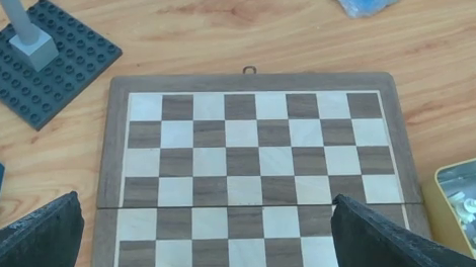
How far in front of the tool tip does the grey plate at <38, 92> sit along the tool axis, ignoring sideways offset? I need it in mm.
Close to 256 mm.
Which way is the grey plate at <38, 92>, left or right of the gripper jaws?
My answer: left.
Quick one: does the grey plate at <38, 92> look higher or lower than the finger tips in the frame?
In the frame, the grey plate at <38, 92> appears higher than the finger tips.
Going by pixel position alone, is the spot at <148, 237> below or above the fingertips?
In the image, the spot at <148, 237> is below the fingertips.
